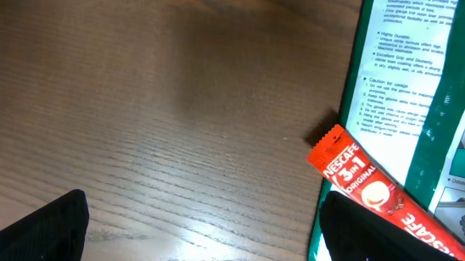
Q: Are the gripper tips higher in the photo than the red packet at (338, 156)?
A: no
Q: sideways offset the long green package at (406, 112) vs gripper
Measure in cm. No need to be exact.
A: 14 cm to the right
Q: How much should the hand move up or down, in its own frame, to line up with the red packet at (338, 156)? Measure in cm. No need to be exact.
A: 4 cm down
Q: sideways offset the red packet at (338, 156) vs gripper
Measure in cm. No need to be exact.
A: 9 cm to the right
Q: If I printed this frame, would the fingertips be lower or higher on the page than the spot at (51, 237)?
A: higher
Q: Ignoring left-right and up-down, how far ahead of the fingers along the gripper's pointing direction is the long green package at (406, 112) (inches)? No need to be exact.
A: 4 in
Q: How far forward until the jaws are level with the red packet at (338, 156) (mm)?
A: 83 mm
